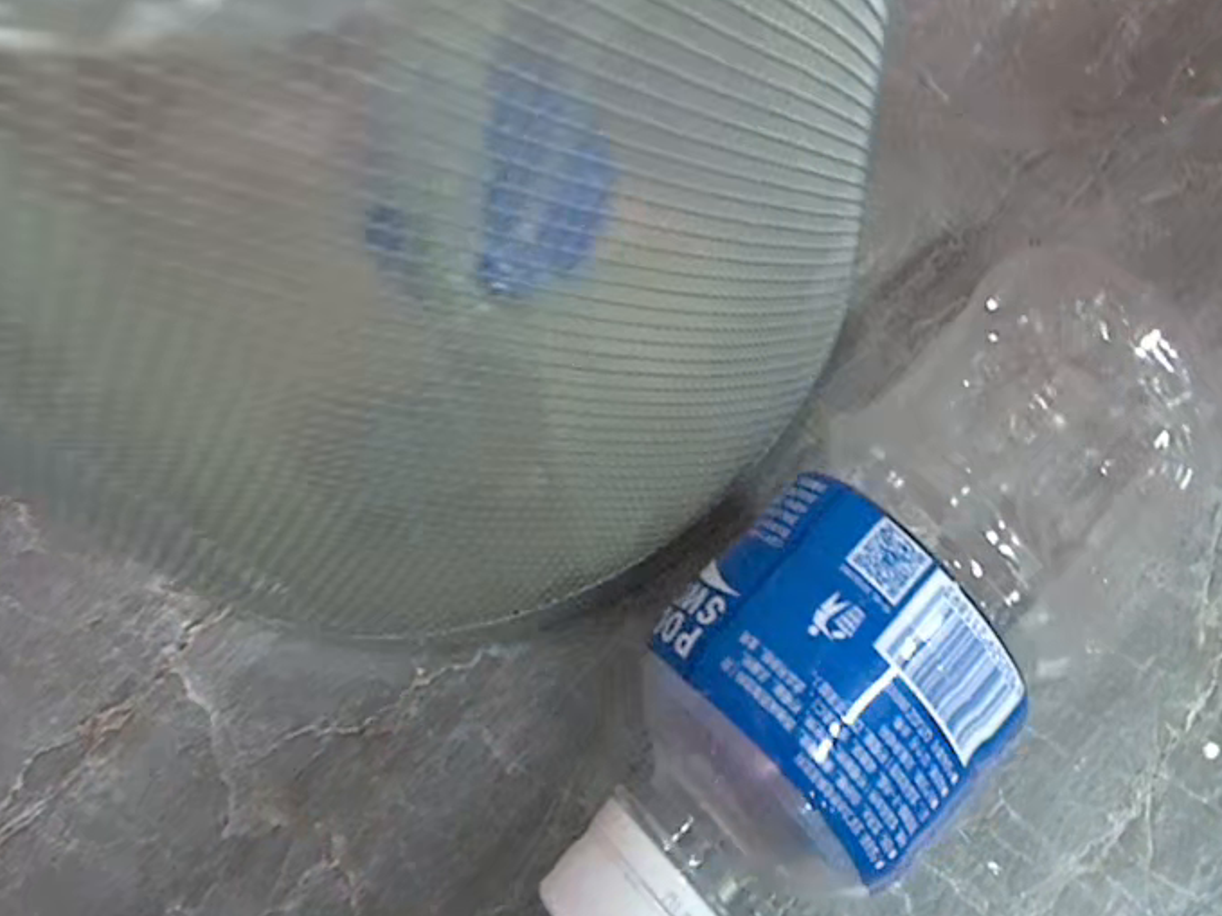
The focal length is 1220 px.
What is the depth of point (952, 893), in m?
0.254
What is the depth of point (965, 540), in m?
0.226
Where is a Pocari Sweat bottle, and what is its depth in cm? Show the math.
Pixel: (834, 672)
Edges: (750, 529), (1009, 753)
Size in the image = √((1009 − 750)² + (753 − 529)²) = 342 px
Real size ≈ 6.1 cm
Distance = focal length × real size / size in the image = 1220 × 6.1 / 342 = 21.8 cm
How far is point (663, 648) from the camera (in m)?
0.228
